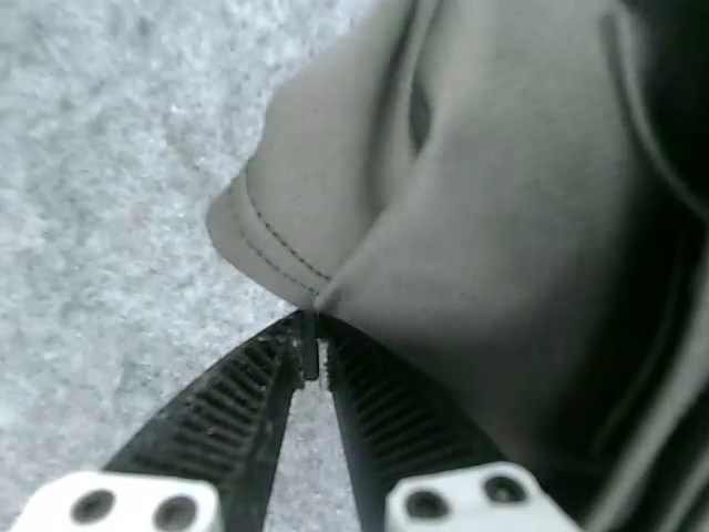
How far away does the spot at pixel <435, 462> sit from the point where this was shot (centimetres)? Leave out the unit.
8.4
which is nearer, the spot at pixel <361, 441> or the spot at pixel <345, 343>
spot at pixel <361, 441>
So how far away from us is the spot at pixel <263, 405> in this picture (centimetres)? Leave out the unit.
9.7
